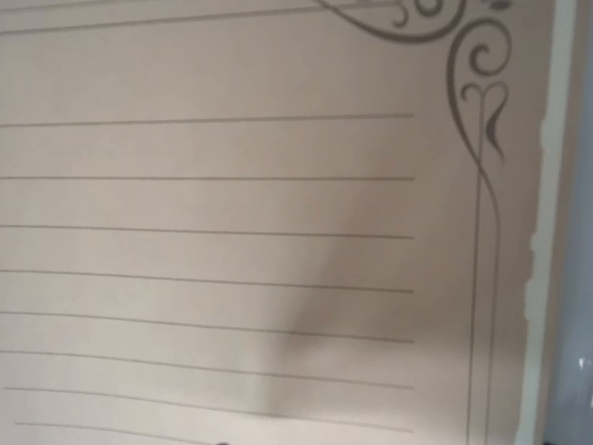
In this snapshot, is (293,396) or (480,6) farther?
(293,396)

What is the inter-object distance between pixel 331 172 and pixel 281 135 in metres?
0.013

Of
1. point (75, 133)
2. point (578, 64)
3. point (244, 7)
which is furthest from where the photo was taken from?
point (75, 133)

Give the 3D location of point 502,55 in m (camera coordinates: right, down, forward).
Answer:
(0.038, -0.029, 0.066)

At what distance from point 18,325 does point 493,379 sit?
131 mm

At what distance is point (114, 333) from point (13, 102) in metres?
0.058

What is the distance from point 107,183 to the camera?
10.7 cm

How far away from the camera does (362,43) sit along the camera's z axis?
0.075 meters

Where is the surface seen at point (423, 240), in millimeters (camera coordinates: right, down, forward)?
(27, 4, 80)

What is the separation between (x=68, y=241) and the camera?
0.116 meters

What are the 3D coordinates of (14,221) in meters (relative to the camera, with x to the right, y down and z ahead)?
(-0.071, 0.000, 0.121)

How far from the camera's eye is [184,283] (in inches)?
4.18

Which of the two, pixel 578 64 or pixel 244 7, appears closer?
pixel 578 64

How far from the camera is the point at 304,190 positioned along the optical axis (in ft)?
0.287

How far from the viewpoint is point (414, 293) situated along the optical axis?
0.083 metres

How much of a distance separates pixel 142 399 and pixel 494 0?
128 millimetres

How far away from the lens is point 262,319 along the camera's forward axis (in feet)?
0.329

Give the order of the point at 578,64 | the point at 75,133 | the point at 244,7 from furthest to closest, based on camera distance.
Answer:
the point at 75,133 → the point at 244,7 → the point at 578,64

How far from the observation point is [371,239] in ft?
0.276

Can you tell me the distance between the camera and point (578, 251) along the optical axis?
0.067 m

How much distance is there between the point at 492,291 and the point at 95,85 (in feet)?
0.320

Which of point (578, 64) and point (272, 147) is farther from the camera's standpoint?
point (272, 147)

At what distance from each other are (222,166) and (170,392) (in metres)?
0.063
